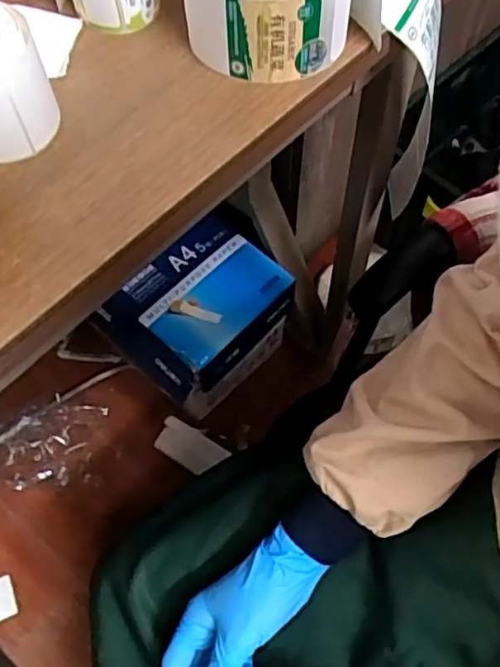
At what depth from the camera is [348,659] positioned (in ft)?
1.57

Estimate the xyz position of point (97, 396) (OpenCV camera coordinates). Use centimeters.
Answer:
(-25.7, 10.8, 108.1)

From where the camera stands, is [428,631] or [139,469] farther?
[139,469]

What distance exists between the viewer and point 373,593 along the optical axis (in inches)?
18.05

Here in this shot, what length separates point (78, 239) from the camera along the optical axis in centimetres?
38.2

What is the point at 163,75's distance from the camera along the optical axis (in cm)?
44.8

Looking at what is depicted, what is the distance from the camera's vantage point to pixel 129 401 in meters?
1.10

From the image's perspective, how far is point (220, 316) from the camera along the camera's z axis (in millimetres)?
919

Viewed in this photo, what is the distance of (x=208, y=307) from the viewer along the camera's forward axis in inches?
36.28

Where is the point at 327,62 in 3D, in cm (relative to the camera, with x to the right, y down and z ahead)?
(5.5, -18.9, 44.5)

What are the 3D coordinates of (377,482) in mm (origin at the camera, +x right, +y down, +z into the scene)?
(86, 101, 418)

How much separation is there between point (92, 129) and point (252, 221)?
0.56 metres

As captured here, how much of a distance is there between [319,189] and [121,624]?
2.284 feet

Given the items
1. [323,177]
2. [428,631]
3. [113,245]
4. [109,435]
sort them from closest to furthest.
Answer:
1. [113,245]
2. [428,631]
3. [323,177]
4. [109,435]

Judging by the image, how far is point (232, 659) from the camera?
434 mm

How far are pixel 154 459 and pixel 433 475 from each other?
0.70 metres

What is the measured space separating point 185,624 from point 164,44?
422mm

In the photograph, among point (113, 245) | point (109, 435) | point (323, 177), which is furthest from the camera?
point (109, 435)

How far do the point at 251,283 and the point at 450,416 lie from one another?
57.5 centimetres

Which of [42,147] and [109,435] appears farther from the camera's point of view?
[109,435]

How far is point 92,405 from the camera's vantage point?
107.6cm

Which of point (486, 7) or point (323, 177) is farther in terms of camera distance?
point (486, 7)

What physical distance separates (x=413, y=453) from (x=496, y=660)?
5.37 inches
